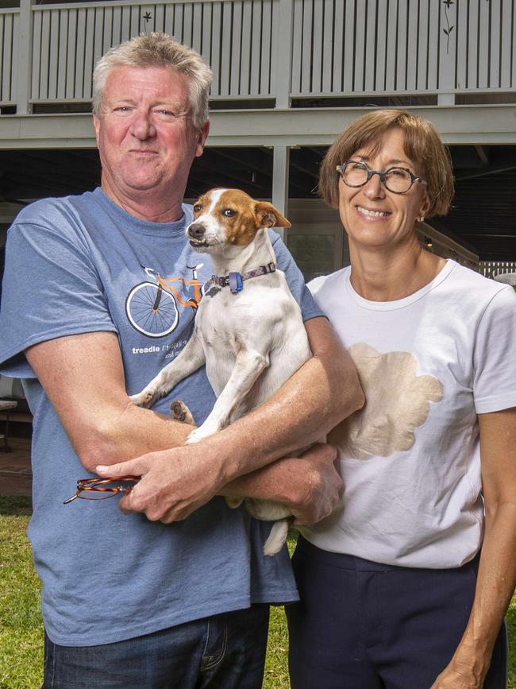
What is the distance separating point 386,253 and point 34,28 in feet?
30.9

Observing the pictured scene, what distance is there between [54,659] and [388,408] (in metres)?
1.02

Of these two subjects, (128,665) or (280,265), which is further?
(280,265)

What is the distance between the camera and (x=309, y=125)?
9.12 m

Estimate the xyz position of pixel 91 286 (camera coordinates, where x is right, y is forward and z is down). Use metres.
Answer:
(-0.38, 1.86, -0.13)

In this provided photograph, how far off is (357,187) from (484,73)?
7.60 meters

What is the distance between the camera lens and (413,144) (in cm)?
220

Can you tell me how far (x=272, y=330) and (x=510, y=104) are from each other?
24.5 feet

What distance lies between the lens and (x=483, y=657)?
2033 millimetres

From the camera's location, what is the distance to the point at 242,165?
11977 mm

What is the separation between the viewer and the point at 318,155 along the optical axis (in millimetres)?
11430

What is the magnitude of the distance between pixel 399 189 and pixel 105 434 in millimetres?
1036

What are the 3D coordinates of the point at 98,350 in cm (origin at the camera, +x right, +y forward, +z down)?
(-35, 181, 1)

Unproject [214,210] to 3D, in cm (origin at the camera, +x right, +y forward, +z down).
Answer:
(-12, 220, -36)

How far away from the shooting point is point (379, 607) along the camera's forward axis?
2.15m

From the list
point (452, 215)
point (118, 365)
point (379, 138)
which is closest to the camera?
point (118, 365)

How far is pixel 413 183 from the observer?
7.26 ft

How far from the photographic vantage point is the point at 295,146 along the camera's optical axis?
30.3 feet

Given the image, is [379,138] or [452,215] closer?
[379,138]

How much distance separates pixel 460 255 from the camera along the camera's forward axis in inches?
854

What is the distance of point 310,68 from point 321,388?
8597mm

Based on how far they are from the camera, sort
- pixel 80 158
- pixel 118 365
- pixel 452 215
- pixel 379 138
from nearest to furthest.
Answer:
pixel 118 365
pixel 379 138
pixel 80 158
pixel 452 215
